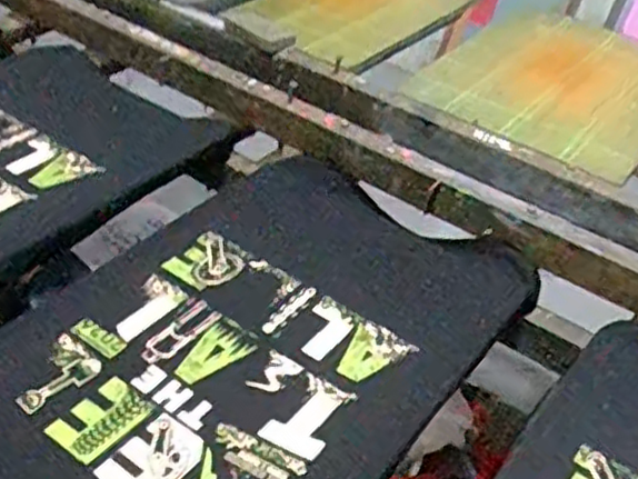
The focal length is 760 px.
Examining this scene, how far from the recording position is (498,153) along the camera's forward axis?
115.7 centimetres

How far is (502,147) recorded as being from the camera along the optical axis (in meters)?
1.163

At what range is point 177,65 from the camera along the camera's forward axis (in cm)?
123.3

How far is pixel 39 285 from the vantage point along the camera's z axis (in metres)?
0.924

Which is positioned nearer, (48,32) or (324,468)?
(324,468)

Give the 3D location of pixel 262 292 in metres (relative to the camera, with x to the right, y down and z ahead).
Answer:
(-0.065, 0.062, 0.876)

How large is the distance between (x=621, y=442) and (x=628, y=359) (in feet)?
0.342

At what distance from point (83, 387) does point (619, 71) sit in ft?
3.983

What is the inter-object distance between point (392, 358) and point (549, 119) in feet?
2.215

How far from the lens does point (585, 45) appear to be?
158.3 centimetres

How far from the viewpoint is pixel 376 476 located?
714mm

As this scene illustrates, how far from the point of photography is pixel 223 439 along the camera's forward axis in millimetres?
706

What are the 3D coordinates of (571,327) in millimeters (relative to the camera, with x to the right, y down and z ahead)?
(317, 113, 995)

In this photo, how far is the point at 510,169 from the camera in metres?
1.145

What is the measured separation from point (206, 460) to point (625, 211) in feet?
2.330

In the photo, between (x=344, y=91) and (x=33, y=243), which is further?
(x=344, y=91)

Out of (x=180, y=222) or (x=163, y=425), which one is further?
(x=180, y=222)

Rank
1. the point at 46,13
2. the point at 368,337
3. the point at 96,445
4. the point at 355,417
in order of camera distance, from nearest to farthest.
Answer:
1. the point at 96,445
2. the point at 355,417
3. the point at 368,337
4. the point at 46,13

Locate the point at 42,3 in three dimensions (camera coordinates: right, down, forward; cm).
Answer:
(-49.3, -41.9, 136.2)

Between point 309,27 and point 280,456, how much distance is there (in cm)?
114.8

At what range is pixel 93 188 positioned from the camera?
994 mm

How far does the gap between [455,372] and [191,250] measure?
0.335m

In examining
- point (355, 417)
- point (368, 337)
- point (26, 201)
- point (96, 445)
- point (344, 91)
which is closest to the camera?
point (96, 445)
